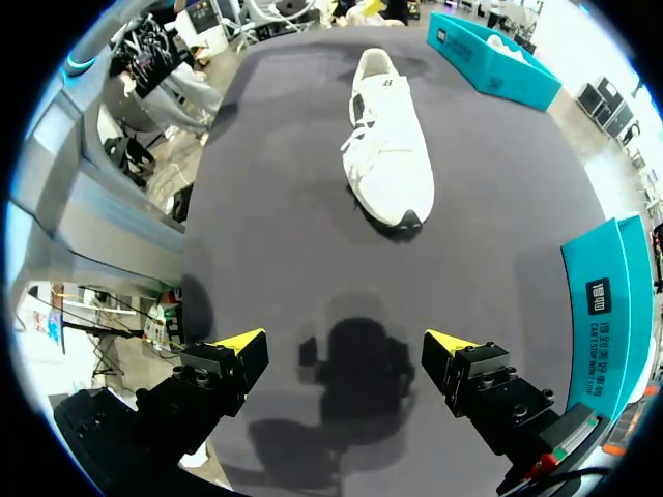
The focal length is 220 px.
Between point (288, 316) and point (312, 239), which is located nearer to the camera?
point (288, 316)

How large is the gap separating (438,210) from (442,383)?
245 mm

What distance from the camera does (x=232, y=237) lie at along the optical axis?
0.933ft

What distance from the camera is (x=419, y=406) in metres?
0.21

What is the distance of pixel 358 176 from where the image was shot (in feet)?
0.79

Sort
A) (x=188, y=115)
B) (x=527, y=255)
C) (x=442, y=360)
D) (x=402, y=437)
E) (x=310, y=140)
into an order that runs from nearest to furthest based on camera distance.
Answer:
(x=442, y=360), (x=402, y=437), (x=527, y=255), (x=310, y=140), (x=188, y=115)

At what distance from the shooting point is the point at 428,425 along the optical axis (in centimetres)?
20.3

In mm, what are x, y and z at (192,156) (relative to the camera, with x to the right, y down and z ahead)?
(-1289, -823, 1356)

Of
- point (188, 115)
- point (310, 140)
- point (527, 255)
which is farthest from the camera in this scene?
point (188, 115)

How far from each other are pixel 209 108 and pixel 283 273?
168.1 cm

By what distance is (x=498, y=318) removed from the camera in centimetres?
23.2

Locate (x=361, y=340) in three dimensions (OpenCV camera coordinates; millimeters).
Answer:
(18, 99, 240)

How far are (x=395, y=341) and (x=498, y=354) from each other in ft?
0.61

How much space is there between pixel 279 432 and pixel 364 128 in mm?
409

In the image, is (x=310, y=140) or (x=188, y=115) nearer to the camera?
(x=310, y=140)

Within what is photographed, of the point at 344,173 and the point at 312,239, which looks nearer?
the point at 312,239

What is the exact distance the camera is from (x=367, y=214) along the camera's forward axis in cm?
27.9

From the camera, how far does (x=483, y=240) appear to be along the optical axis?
0.855 ft

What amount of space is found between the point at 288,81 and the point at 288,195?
0.34m

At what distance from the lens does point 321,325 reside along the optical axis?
9.74 inches

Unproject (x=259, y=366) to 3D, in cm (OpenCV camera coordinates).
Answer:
(-4.3, 5.5, 9.1)

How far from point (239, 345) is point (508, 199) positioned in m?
0.39

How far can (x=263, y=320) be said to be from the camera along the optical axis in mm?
252
